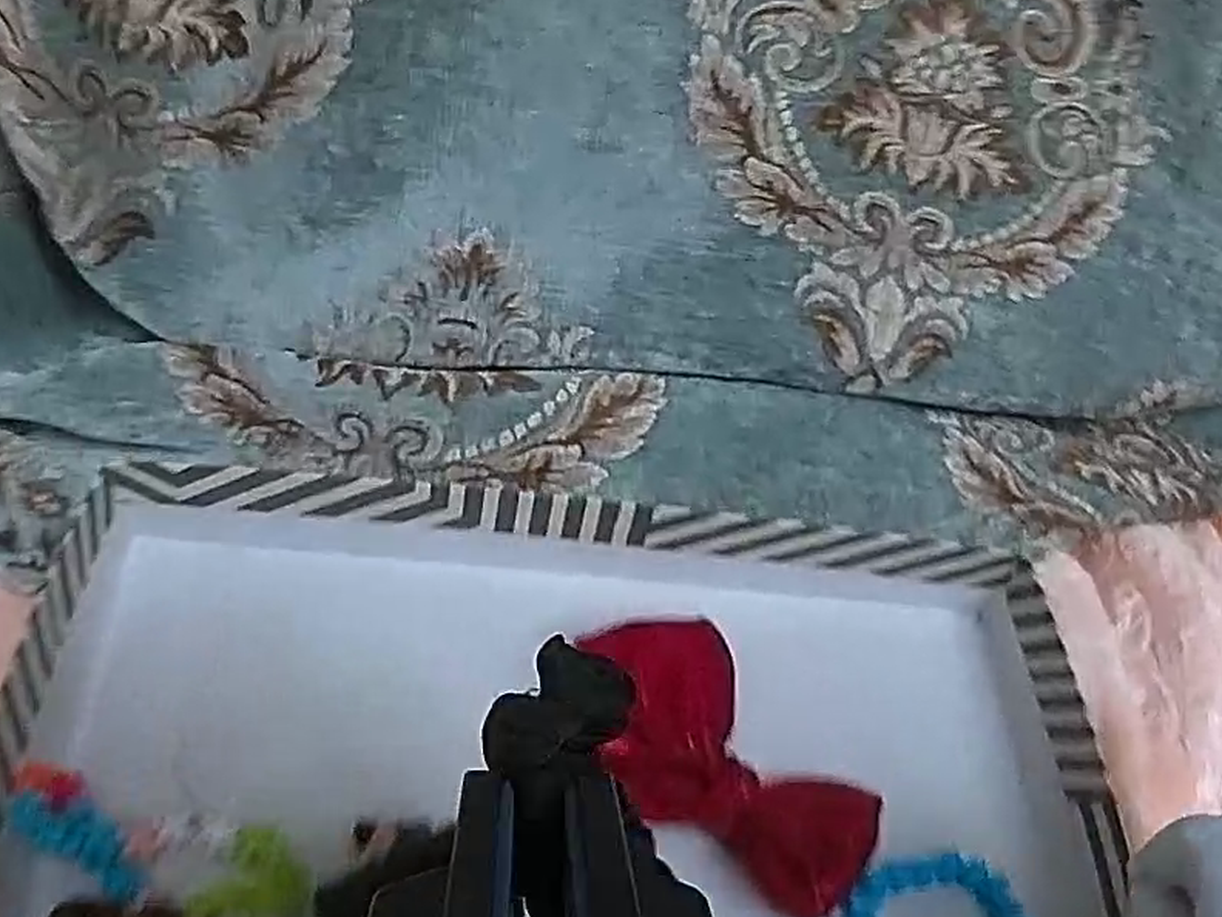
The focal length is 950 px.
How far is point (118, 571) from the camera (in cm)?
29.6
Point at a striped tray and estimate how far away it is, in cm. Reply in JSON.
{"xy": [451, 507], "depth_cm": 30.4}
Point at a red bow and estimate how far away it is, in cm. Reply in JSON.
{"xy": [803, 834], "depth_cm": 26.3}
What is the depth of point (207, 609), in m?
0.30
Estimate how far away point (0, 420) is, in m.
0.32
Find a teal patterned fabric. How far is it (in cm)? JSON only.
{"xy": [846, 47], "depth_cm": 30.9}
